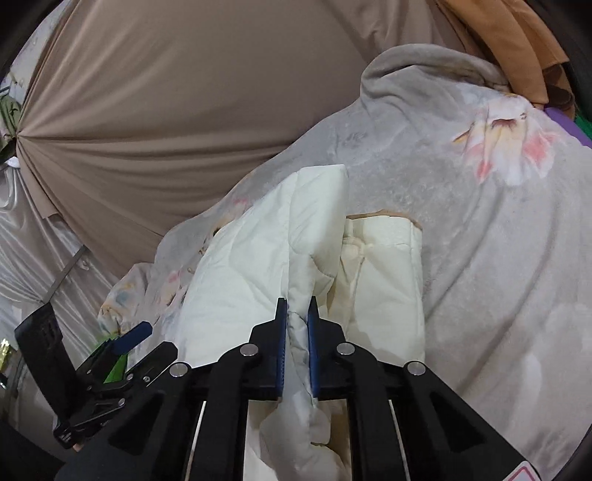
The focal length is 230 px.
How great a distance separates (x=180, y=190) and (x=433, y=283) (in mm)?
762

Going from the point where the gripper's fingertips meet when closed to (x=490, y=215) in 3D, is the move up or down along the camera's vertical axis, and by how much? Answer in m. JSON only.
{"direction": "up", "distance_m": 0.073}

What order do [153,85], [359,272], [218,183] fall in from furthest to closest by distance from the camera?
[218,183], [153,85], [359,272]

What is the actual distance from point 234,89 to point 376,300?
0.61 meters

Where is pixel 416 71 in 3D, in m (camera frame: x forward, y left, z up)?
(0.312, -0.245, 0.366)

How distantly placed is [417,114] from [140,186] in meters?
0.84

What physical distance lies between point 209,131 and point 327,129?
33.2 cm

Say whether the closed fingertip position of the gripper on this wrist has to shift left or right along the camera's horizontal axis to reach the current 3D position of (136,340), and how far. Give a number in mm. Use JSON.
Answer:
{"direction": "left", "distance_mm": 226}

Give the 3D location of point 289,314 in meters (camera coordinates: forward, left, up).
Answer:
(0.107, 0.003, -0.031)

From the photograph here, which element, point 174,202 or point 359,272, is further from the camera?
point 174,202

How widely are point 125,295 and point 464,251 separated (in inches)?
39.97

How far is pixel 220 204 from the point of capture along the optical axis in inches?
28.38

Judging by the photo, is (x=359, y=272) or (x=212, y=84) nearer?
(x=359, y=272)

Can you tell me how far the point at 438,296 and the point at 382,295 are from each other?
9.4cm

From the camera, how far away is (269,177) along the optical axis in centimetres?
56.4

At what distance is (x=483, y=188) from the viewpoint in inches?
7.55

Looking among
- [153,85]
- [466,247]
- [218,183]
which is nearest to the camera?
[466,247]

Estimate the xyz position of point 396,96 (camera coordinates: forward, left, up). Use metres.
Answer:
(0.368, -0.210, 0.322)

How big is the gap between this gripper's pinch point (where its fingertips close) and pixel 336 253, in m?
0.04

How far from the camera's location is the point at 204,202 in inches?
29.66

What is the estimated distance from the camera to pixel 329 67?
0.45 metres

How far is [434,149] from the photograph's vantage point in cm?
28.7

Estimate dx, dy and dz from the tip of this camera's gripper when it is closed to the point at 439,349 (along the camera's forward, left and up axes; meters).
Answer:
(0.020, -0.117, -0.045)

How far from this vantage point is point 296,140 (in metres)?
0.62

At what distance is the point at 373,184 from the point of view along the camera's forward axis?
13.19 inches

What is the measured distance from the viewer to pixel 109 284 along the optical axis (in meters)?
0.75

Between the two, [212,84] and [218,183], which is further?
[218,183]
